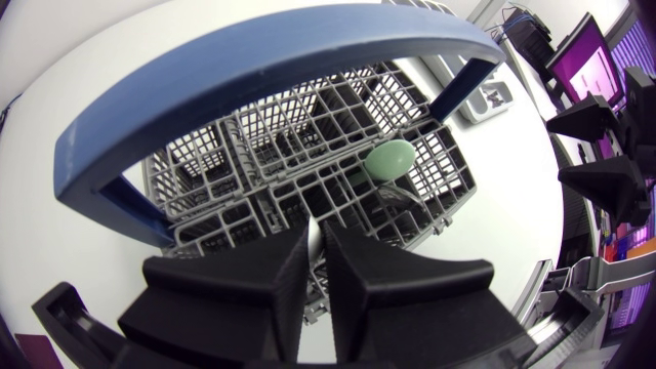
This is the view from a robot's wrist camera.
camera depth of the surface at 399,12 (mm): 49
camera depth of the surface at 250,306 (mm): 34
camera depth of the surface at 127,204 (mm): 64
camera depth of the surface at 381,189 (mm): 139
camera depth of the surface at 449,38 (mm): 52
camera depth of the surface at 454,158 (mm): 170
the surface at 132,236 distance from viewpoint (mm): 68
